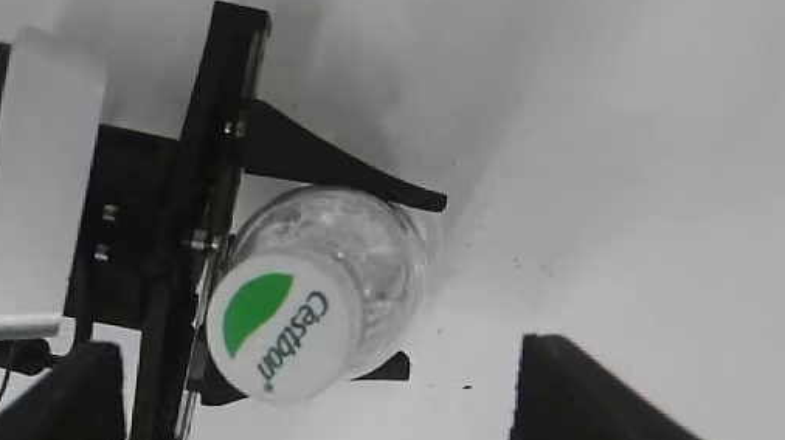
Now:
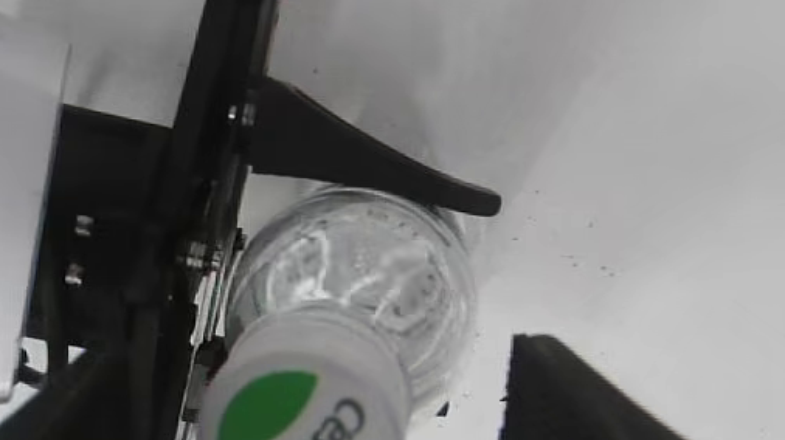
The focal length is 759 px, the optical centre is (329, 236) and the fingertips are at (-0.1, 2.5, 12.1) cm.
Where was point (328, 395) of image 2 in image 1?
[302, 290]
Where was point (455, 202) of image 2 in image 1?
[410, 199]
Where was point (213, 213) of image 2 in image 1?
[211, 212]
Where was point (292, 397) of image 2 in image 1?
[276, 292]
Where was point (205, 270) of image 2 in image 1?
[206, 251]
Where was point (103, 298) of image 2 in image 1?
[123, 276]
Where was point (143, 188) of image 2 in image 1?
[157, 184]
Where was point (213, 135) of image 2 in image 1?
[211, 148]
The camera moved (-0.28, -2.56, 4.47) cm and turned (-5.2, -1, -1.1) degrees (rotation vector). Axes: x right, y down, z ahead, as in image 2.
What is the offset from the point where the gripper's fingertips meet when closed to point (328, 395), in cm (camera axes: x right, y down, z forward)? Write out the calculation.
Same point in image 1: (302, 290)
Lens distortion: small
With the camera's turn undone = (302, 290) rotated by (5.2, 1, 1.1) degrees = (315, 221)
Disparity in y = 221 − 395 = -174 px
Pixels from centre = 221 − 236 = -15 px
Depth = (focal length × move down − pixels from centre × move ahead) ÷ disparity = (759 × (-2.56) − (-15) × 4.47) ÷ (-174) = (-1943.04 − (-67.05)) ÷ (-174) = -1875.99 ÷ (-174) = 10.8 cm
Right of the camera = (x − centre x) × depth ÷ focal length = (328 − 329) × 10.8 ÷ 759 = 0.0 cm
Down from the camera = (y − centre y) × depth ÷ focal length = (395 − 236) × 10.8 ÷ 759 = 2.3 cm
Offset = (right, down, depth) − fingertips = (0.0, 2.3, 10.8) − (-0.1, 2.5, 12.1) = (0.1, -0.2, -1.3) cm
Between the fingers? yes
